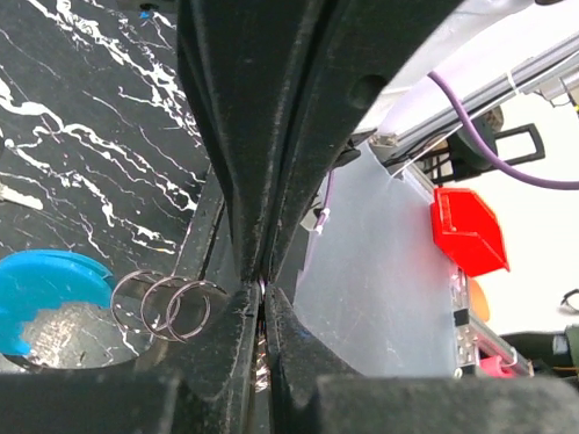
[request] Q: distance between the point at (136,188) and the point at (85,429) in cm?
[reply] 41.7
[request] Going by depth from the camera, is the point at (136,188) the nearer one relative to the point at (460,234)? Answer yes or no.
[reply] yes
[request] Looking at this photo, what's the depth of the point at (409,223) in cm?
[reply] 84.1
